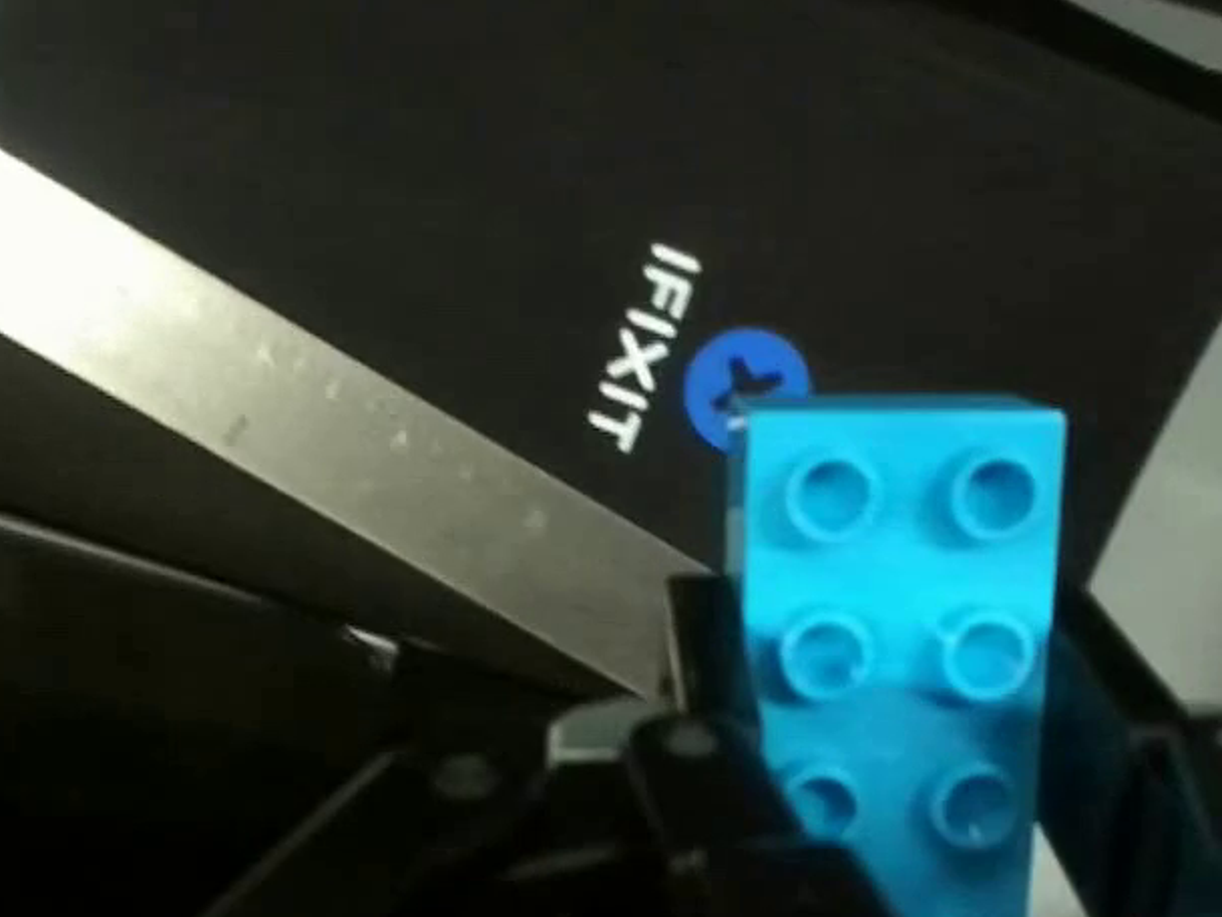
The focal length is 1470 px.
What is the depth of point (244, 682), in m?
0.265
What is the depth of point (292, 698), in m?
0.266
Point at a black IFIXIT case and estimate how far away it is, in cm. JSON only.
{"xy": [455, 145], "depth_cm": 24.3}
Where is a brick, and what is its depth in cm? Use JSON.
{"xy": [907, 547], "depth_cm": 15.3}
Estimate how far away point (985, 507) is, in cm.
15.2
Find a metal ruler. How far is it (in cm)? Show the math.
Pixel: (234, 387)
Edges: (12, 339), (92, 204)
Size in the image = √((92 − 12)² + (339 − 204)²) = 157 px
Physical size ≈ 2.7 cm
Distance from the camera = focal length × physical size / size in the image = 1470 × 2.7 / 157 = 25.3 cm
